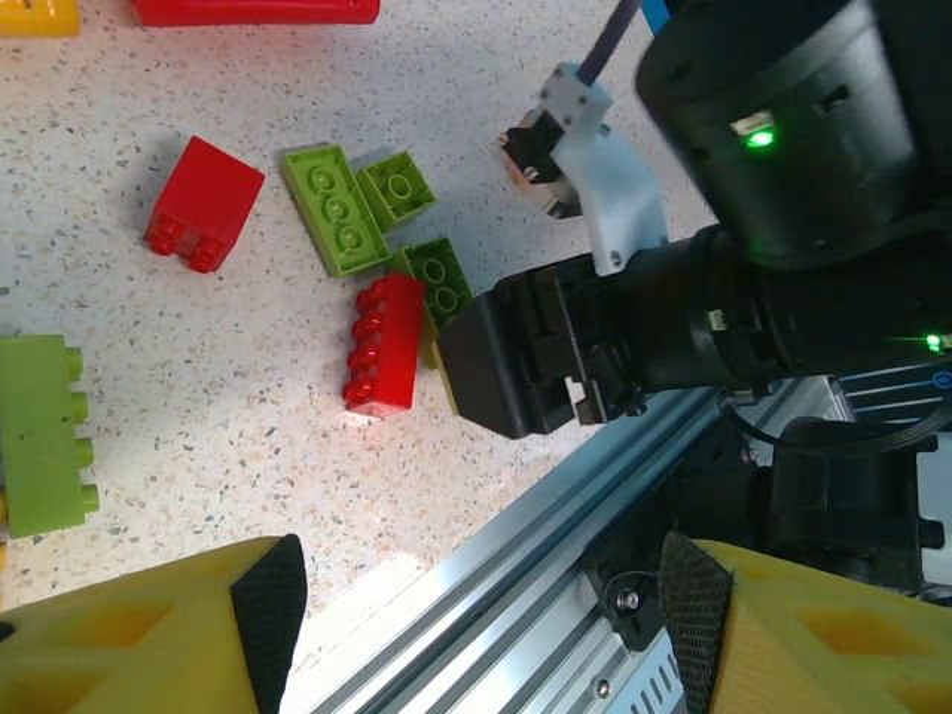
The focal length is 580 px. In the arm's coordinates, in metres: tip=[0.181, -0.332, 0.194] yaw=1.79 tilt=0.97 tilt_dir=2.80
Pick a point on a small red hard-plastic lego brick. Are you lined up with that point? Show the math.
Small red hard-plastic lego brick: at (203, 207)
Going straight down, the gripper lands at: (211, 547)
Error right in the image ≈ -0.027 m
Error up in the image ≈ 0.130 m
Image right, in the arm's axes = (cos(yaw), sin(yaw)) = (cos(1.79), sin(1.79)) = (-0.217, 0.976)
Image up, in the arm's axes = (-sin(yaw), cos(yaw)) = (-0.976, -0.217)
Move = error right × image right + error up × image up = -0.027 × (-0.217, 0.976) + 0.130 × (-0.976, -0.217) = (-0.121, -0.055) m
Target = tip + move = (0.181, -0.332) + (-0.121, -0.055) = (0.060, -0.387) m
Distance to move = √((-0.121)² + (-0.055)²) = 0.133 m
Lined up (within 0.02 m)? 0.133 ≥ 0.02, so no
